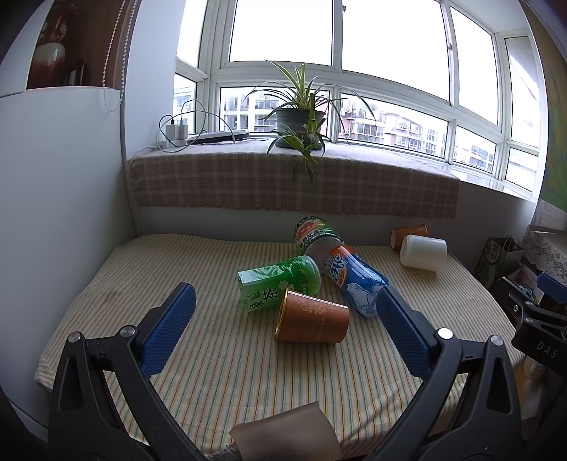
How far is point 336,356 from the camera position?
0.792 ft

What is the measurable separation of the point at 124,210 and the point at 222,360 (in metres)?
0.500

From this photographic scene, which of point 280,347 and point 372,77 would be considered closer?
point 280,347

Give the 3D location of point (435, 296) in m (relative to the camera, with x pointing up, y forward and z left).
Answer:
(-0.136, 0.334, -0.295)

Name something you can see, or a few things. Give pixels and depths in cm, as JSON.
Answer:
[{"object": "can", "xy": [314, 232], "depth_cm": 38.5}, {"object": "blue soda bottle", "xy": [354, 280], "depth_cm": 31.0}, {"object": "white cup", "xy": [422, 253], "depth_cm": 38.9}, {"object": "orange paper cup", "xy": [311, 317], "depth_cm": 23.8}, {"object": "green tea bottle", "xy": [278, 285], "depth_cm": 30.0}]

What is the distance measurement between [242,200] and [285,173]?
11.7 cm

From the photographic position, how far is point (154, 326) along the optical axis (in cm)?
6.9

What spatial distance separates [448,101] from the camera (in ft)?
3.415

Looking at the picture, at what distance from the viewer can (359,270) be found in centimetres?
31.8

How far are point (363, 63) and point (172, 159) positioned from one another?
4.045 ft

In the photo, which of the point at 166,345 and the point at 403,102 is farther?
the point at 403,102

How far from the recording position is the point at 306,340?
242 mm

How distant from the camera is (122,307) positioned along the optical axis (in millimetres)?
272

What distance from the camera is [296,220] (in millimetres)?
530

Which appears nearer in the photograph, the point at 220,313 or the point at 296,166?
the point at 220,313

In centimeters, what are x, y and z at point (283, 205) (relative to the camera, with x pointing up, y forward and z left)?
(4.9, 51.4, 0.0)

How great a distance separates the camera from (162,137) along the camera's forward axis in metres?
0.619

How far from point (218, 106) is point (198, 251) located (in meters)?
0.995
